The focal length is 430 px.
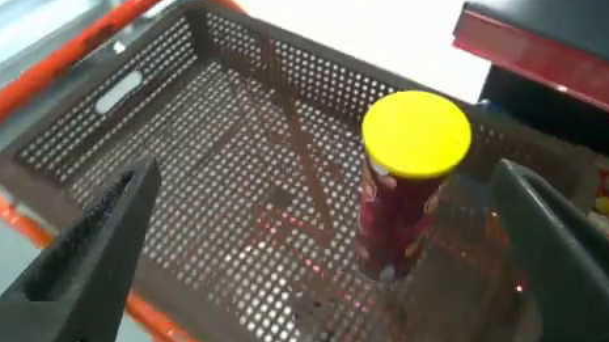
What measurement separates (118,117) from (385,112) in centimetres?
39.2

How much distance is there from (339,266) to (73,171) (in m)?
0.34

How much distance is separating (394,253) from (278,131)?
0.25 metres

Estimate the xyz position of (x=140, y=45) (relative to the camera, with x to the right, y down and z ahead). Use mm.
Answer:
(-210, -161, 554)

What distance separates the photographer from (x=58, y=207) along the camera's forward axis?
448 mm

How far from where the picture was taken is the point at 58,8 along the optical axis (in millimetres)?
1457

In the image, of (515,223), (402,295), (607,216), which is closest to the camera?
(515,223)

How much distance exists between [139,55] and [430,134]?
0.41 m

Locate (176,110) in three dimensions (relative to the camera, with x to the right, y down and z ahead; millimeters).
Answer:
(-178, -83, 595)

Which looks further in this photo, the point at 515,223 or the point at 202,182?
the point at 202,182

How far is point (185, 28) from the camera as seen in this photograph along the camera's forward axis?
0.60 m

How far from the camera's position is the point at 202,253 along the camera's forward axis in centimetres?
48.9

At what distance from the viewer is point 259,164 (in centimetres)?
55.2

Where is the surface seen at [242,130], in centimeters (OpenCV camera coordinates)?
(-8.2, -5.3, 57.7)

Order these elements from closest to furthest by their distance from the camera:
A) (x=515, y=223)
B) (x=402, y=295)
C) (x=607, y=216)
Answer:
1. (x=515, y=223)
2. (x=402, y=295)
3. (x=607, y=216)

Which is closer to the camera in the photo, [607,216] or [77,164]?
[77,164]

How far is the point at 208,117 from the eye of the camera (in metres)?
0.59

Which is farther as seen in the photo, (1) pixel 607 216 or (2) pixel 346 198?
(1) pixel 607 216

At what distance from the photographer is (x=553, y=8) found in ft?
1.65

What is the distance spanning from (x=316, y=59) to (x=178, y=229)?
10.71 inches

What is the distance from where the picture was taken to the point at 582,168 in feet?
1.42

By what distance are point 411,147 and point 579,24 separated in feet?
1.09

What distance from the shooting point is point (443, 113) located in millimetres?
302
